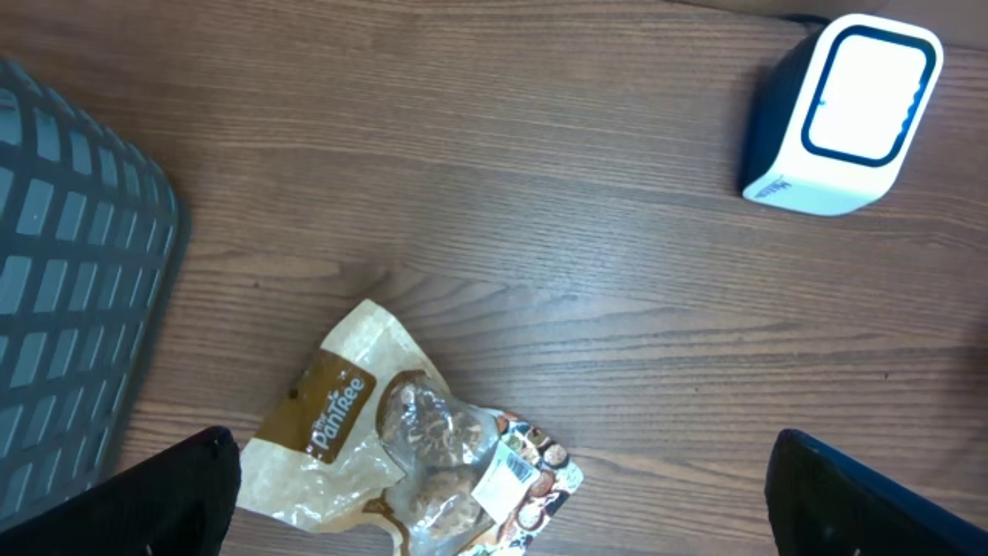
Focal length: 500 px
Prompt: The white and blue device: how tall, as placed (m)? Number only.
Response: 0.088

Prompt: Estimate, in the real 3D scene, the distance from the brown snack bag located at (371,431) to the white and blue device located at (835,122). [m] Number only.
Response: 0.389

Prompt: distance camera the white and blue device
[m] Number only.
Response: 0.342

